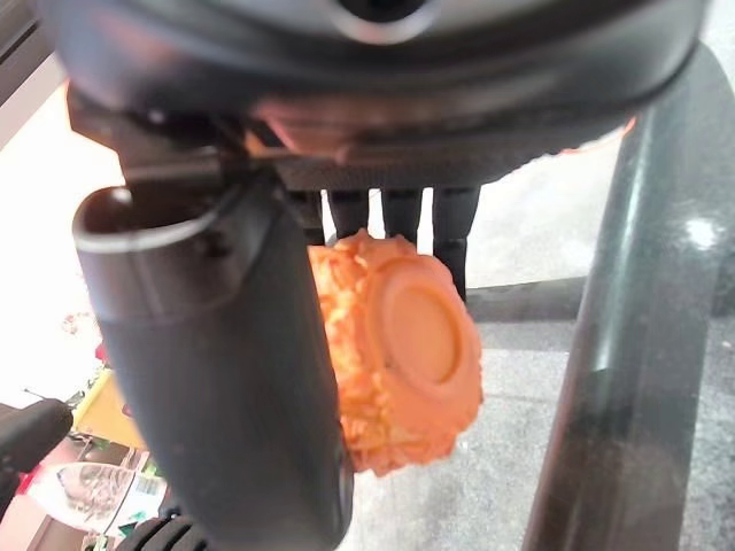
**Question:** Tell me which of pixel (152, 261) and pixel (718, 526) is more distant from the lens.
A. pixel (718, 526) B. pixel (152, 261)
**Answer:** A. pixel (718, 526)

**Question:** Tell me which of pixel (728, 176) and pixel (327, 300) is more distant from the lens.
A. pixel (728, 176) B. pixel (327, 300)
**Answer:** A. pixel (728, 176)

**Question:** depth from camera for pixel (651, 465)
A. 13.0 cm B. 3.2 cm C. 6.4 cm D. 1.6 cm
**Answer:** A. 13.0 cm

**Question:** What's the depth of pixel (459, 284) in this frame?
A. 14.6 cm B. 40.7 cm C. 24.4 cm
**Answer:** A. 14.6 cm

**Question:** Is the gap between the camera and pixel (708, 458) smaller than 9 cm?
A. No B. Yes
**Answer:** A. No

